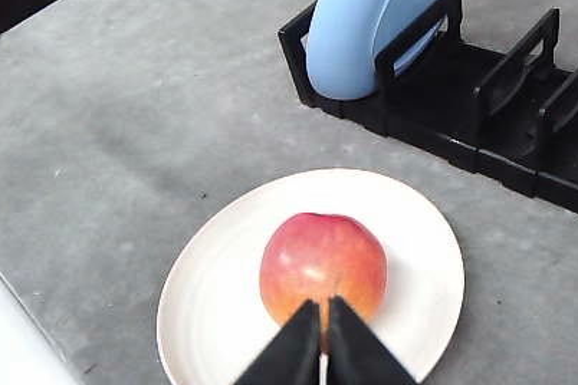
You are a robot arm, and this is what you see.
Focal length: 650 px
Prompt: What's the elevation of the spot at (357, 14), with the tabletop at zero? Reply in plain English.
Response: It's 5.0 inches up.

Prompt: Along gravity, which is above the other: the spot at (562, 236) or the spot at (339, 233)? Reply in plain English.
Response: It's the spot at (339, 233).

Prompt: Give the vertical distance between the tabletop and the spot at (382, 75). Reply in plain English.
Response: Its height is 2.3 inches.

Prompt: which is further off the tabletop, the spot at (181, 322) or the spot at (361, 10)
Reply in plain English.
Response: It's the spot at (361, 10).

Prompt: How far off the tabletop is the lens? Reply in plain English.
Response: It's 14.2 inches up.

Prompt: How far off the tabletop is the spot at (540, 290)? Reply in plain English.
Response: Its height is 0.0 inches.

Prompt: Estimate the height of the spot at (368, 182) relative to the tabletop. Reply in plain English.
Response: It's 0.8 inches up.

